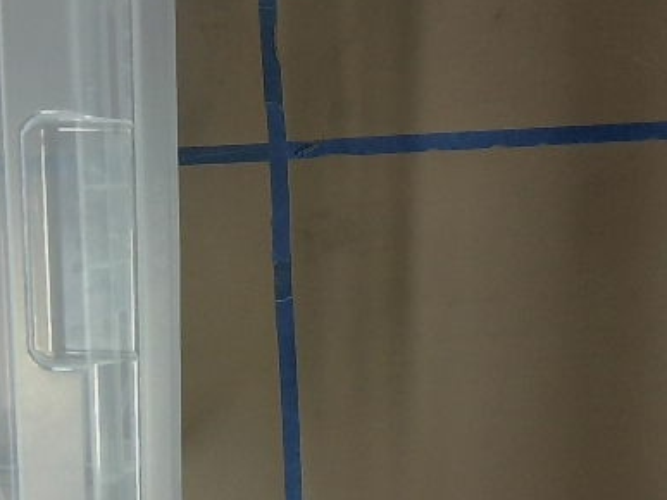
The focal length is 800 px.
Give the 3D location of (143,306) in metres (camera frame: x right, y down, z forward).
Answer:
(-0.068, 0.020, 0.283)

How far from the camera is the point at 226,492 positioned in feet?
1.525

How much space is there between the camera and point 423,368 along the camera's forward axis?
0.465 metres

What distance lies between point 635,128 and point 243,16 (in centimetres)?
22.4

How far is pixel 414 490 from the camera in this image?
1.551 ft

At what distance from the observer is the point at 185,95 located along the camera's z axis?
1.437ft

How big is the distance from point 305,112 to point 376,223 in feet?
0.238

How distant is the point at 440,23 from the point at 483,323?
168mm

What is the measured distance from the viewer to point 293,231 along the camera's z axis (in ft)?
1.478

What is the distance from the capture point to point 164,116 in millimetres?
280

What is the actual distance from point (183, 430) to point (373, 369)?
0.116 m

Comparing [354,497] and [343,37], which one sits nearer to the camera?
[343,37]

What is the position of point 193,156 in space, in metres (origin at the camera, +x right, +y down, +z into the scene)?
(-0.077, -0.052, 0.442)

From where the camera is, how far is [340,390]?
1.518 ft

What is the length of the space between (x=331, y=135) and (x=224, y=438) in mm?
185

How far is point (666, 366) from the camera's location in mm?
474

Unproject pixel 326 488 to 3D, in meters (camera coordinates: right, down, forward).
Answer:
(-0.004, 0.141, 0.469)

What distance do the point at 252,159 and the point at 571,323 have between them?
8.06 inches

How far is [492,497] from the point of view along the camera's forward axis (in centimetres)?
47.6
